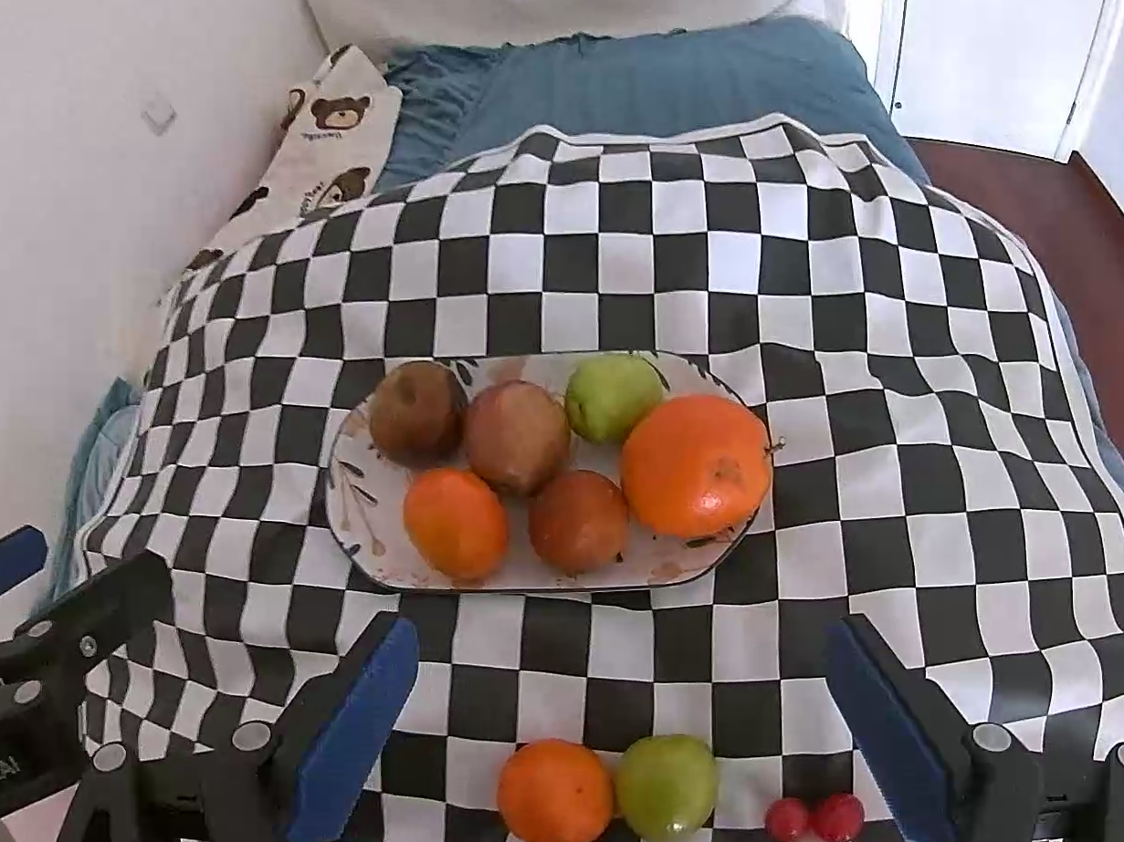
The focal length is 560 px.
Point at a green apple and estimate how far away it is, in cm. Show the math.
Position in the image: (614, 396)
Opposite edges: (616, 352), (616, 445)
Apparent span = 445 − 352 = 93 px
Real span ≈ 5.5 cm
Distance from the camera = focal length × real span / apparent span = 560 × 5.5 / 93 = 33.1 cm
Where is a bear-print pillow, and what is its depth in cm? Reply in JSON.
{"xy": [331, 129], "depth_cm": 103.9}
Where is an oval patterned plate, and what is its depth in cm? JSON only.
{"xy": [350, 485], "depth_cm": 33.8}
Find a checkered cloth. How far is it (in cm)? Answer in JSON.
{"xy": [715, 257], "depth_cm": 36.6}
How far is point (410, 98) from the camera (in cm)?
115.8
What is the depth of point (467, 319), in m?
0.376
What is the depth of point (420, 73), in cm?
120.8
